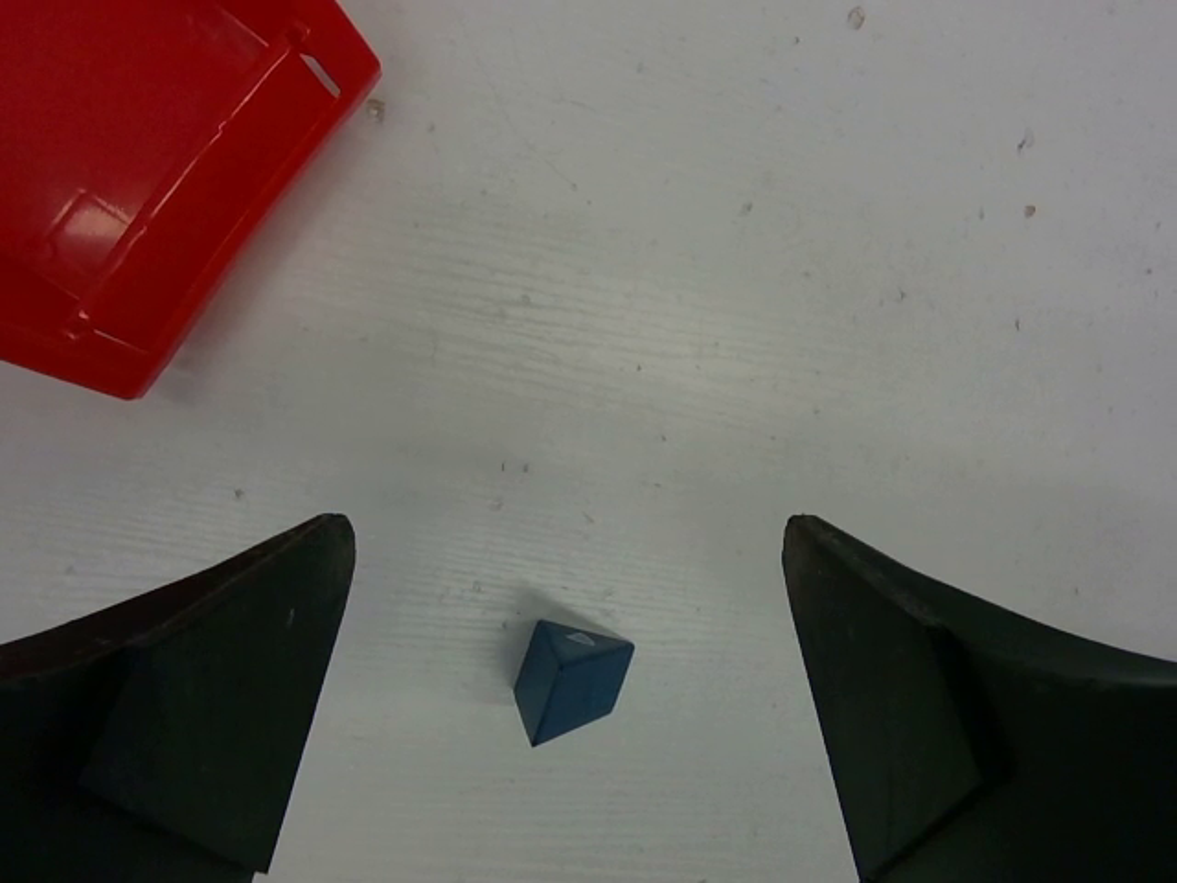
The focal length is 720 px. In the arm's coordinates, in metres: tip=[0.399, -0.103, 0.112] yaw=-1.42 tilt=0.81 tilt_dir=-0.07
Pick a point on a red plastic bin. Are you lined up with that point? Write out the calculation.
Red plastic bin: at (160, 120)
Where the gripper would land if lowered vertically: (501, 498)
Error right in the picture: about -0.102 m
Error up in the picture: about 0.118 m
Picture right, in the arm's axes = (cos(yaw), sin(yaw)) = (cos(-1.42), sin(-1.42)) = (0.150, -0.989)
Picture up, in the arm's axes = (-sin(yaw), cos(yaw)) = (0.989, 0.150)
Move = error right * picture right + error up * picture up = -0.102 * (0.150, -0.989) + 0.118 * (0.989, 0.150) = (0.101, 0.119) m
Goal = tip + move = (0.399, -0.103) + (0.101, 0.119) = (0.500, 0.016) m
Distance to move = sqrt(0.101^2 + 0.119^2) = 0.156 m
Lined up (within 0.02 m)? 0.156 >= 0.02, so no
